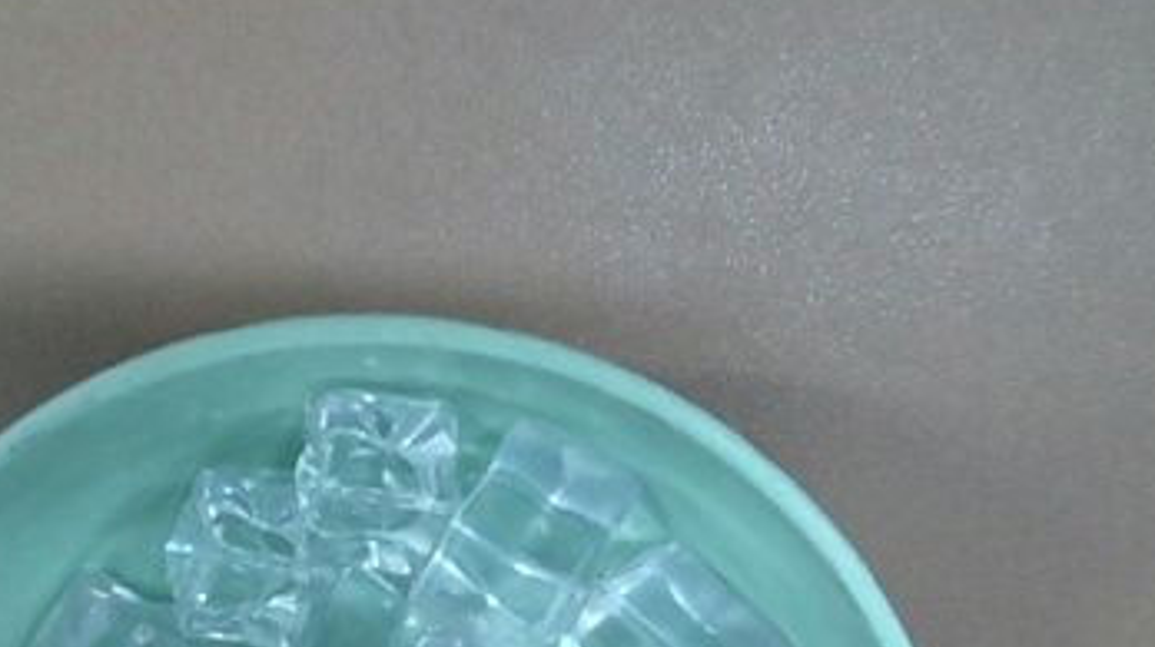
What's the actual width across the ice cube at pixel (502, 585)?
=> Approximately 0.7 inches.
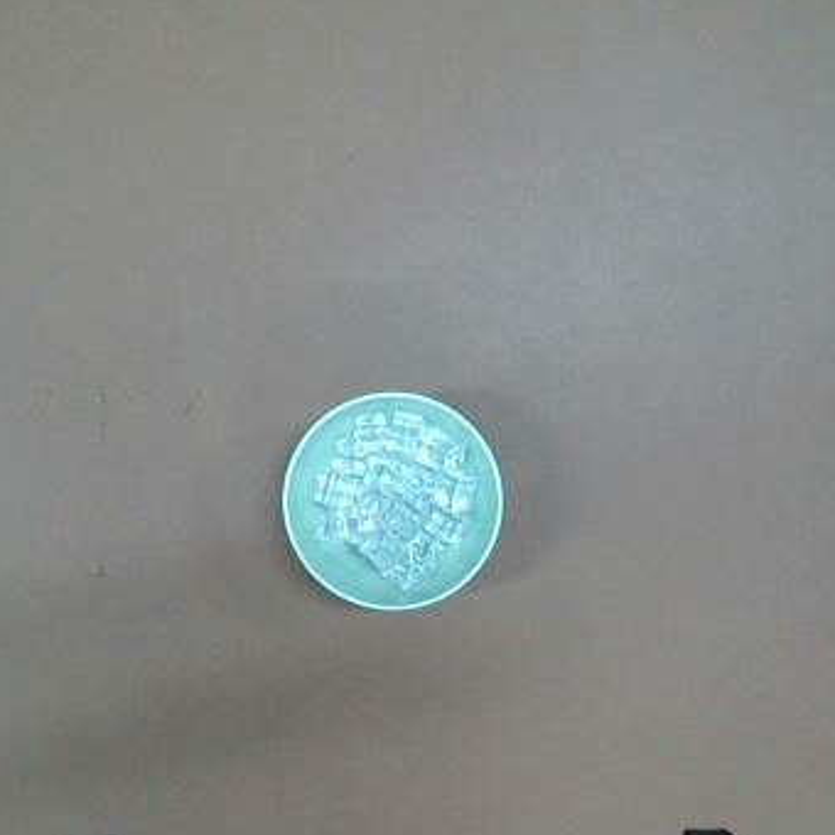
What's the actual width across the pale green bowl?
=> Approximately 5.3 inches.
